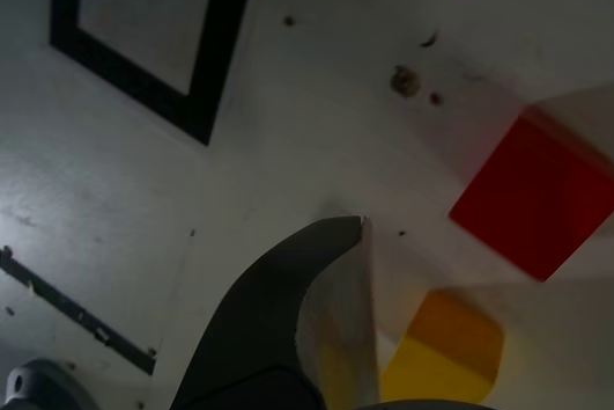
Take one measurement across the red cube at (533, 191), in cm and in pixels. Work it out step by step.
Actual span ≈ 3.9 cm
Endpoints: (489, 159), (591, 233)
Span in the image = √((591 - 489)² + (233 - 159)²) = 126 px
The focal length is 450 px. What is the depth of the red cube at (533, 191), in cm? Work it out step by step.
Depth = focal length · actual span / span in the image = 450 · 3.9 / 126 = 13.9 cm
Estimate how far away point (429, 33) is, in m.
0.168
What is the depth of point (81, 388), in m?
0.368
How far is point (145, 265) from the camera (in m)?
0.279
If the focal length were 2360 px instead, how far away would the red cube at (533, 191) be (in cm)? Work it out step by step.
Depth = focal length · actual span / span in the image = 2360 · 3.9 / 126 = 73.0 cm
